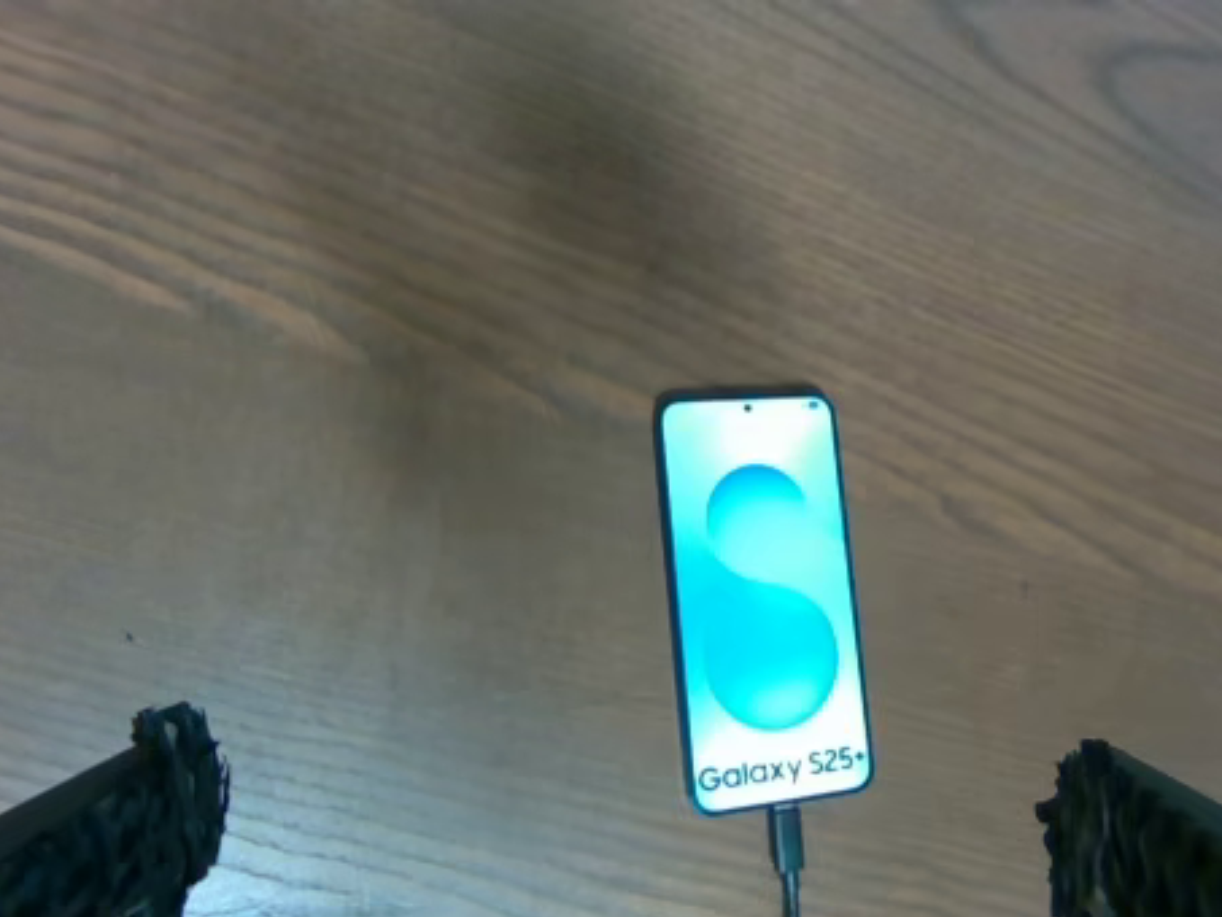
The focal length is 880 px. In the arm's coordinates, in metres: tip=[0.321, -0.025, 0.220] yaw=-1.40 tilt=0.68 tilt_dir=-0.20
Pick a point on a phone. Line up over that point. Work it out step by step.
Phone: at (751, 476)
Where the gripper would land: (449, 682)
Error right in the image ~ 0.111 m
Error up in the image ~ 0.079 m
Image right, in the arm's axes = (cos(yaw), sin(yaw)) = (cos(-1.40), sin(-1.40)) = (0.170, -0.985)
Image up, in the arm's axes = (-sin(yaw), cos(yaw)) = (0.985, 0.170)
Move = error right * image right + error up * image up = 0.111 * (0.170, -0.985) + 0.079 * (0.985, 0.170) = (0.097, -0.096) m
New position = tip + move = (0.321, -0.025) + (0.097, -0.096) = (0.418, -0.121) m
Length of the move = sqrt(0.097**2 + (-0.096)**2) = 0.136 m
Lined up to begin with (within 0.02 m)? 0.136 >= 0.02, so no
